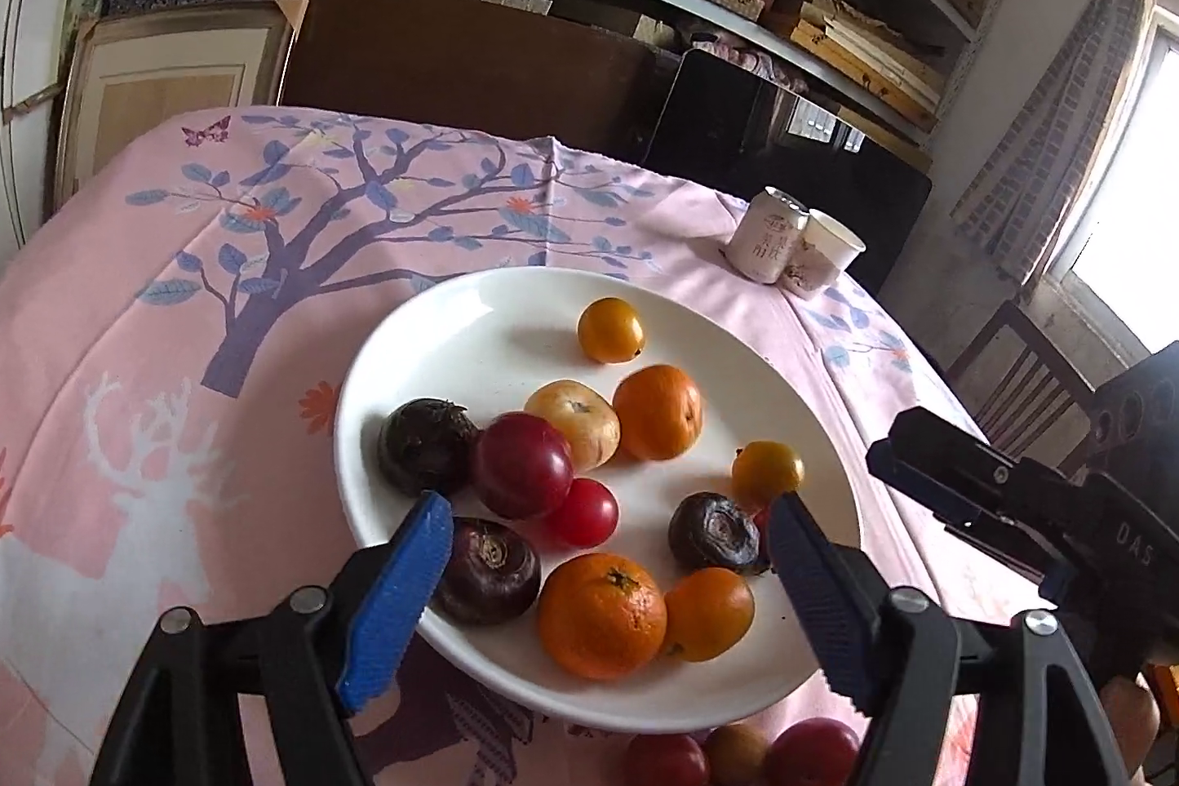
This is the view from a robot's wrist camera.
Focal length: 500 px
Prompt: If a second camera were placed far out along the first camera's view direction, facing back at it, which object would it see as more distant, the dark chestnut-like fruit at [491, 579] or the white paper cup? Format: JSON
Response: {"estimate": "the dark chestnut-like fruit"}

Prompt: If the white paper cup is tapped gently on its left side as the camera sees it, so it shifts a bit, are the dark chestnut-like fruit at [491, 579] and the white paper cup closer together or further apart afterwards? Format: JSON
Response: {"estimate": "further apart"}

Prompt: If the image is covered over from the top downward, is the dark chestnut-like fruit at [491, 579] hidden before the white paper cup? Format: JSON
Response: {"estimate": "no"}

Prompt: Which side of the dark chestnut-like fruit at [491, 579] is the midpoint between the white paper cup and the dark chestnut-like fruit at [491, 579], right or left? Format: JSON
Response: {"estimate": "right"}

